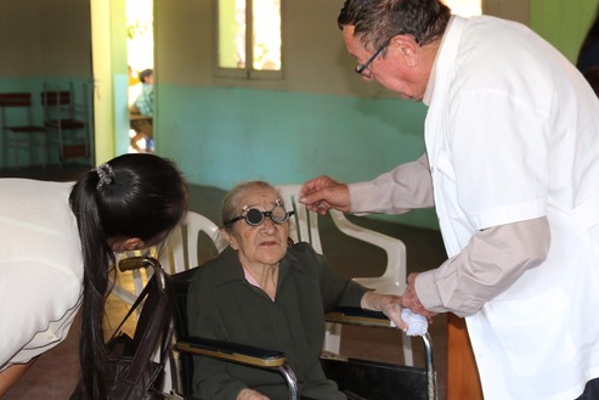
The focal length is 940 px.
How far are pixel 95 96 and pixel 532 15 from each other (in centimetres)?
535

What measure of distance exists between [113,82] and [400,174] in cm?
864

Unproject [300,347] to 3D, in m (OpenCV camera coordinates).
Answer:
(0.00, 0.40, 2.51)

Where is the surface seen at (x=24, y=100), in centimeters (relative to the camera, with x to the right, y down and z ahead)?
(-324, -118, 1109)

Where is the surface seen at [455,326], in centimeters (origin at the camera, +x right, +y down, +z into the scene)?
(45, 36, 267)

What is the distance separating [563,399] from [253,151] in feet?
24.4

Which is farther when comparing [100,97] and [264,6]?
[100,97]

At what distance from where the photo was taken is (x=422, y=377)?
2498 millimetres

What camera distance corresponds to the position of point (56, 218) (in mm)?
1750

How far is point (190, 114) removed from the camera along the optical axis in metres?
9.85

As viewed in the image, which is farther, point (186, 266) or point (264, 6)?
point (264, 6)

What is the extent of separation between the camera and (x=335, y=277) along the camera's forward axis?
272 centimetres

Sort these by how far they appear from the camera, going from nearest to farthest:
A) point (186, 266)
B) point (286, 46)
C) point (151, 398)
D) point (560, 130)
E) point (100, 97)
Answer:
1. point (560, 130)
2. point (151, 398)
3. point (186, 266)
4. point (286, 46)
5. point (100, 97)

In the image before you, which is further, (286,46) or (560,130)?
(286,46)

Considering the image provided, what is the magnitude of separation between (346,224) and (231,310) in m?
1.54

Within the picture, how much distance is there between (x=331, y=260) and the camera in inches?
249

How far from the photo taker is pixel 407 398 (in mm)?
2549

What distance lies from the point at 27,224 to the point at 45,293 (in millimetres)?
138

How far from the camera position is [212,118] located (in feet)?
31.4

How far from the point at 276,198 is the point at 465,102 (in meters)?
1.01

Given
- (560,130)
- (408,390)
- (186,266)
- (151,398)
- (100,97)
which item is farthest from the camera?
(100,97)

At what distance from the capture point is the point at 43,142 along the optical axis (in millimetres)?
11295

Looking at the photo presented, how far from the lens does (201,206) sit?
840 cm
